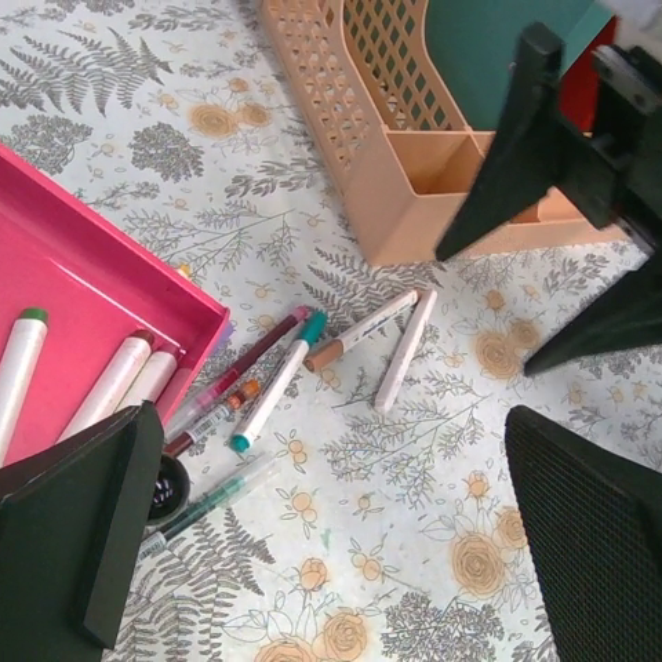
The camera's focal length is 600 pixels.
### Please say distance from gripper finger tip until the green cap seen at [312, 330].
286 mm

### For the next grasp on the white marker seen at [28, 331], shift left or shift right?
left

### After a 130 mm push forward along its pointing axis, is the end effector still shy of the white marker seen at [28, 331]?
no

